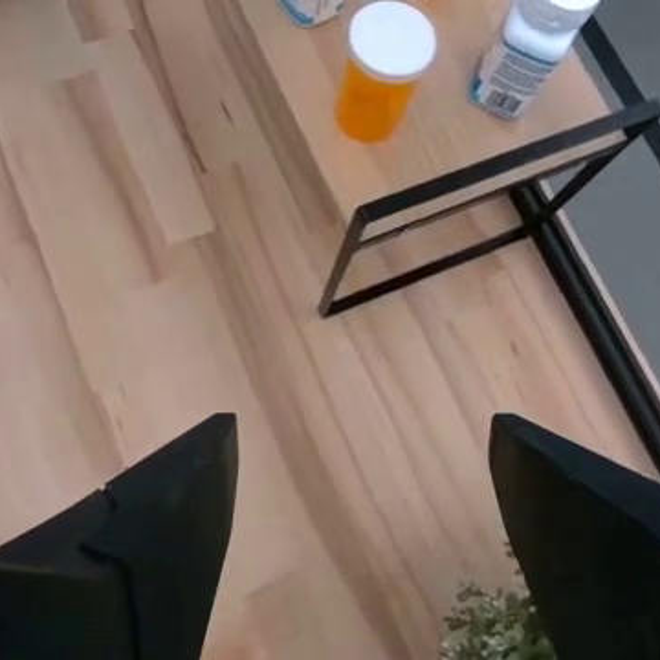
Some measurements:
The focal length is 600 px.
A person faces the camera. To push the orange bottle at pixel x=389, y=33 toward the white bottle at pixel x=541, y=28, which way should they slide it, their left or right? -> left
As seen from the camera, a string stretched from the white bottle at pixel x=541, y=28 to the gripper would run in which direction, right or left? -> left
